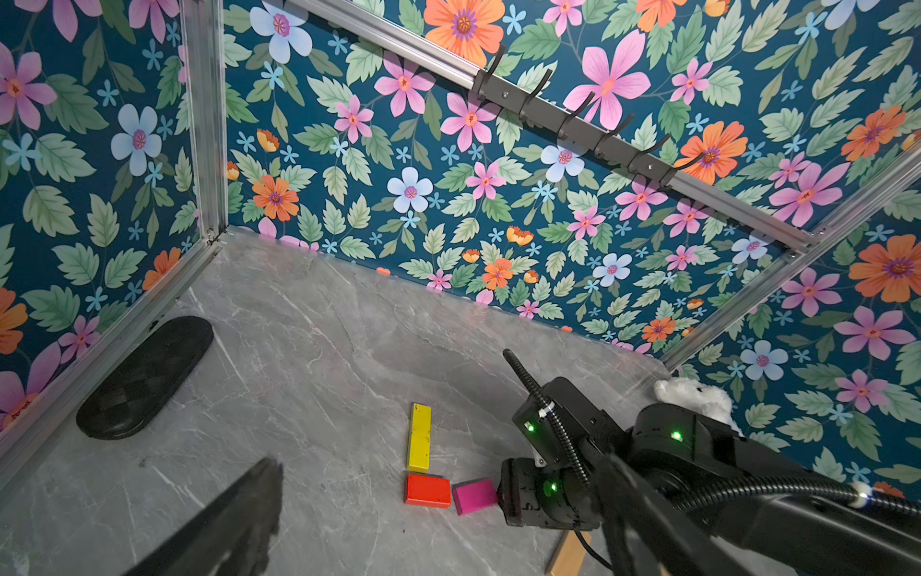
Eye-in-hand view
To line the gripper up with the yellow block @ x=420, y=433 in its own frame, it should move 0.036 metres to the left and 0.298 metres down.
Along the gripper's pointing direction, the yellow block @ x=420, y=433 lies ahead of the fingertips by 0.268 metres.
